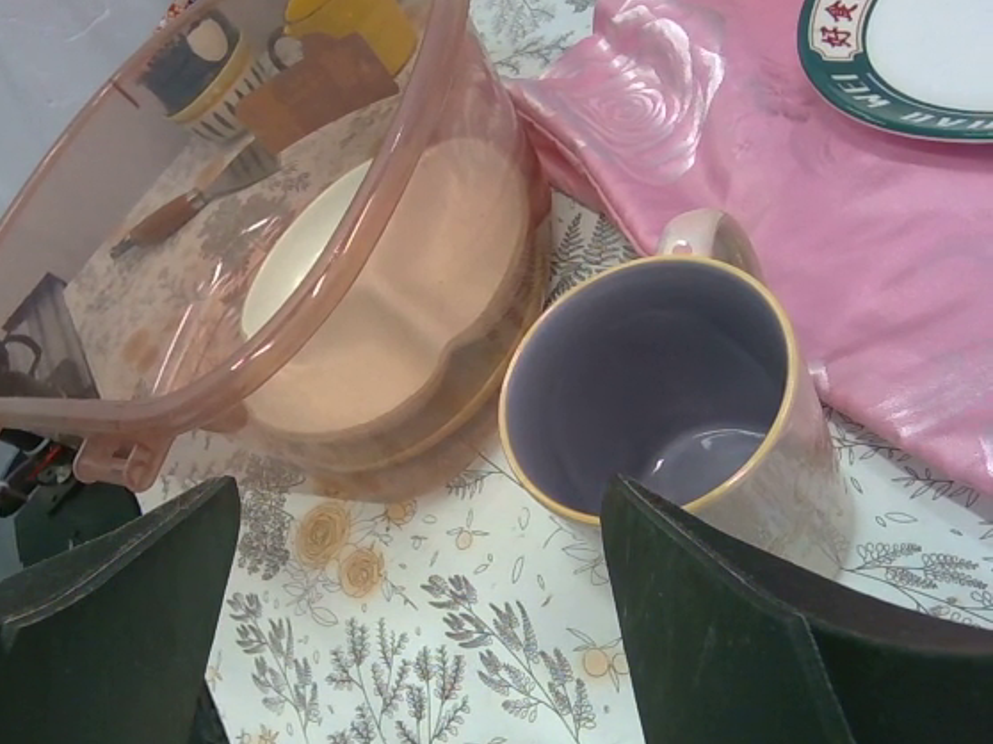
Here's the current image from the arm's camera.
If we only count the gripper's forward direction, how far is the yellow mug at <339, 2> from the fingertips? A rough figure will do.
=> 0.40 metres
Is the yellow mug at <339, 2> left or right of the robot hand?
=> left
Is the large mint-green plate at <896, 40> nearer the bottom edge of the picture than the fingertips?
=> no
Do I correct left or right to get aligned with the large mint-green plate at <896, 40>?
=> right
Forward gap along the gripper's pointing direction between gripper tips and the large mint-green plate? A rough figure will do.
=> 0.26 metres
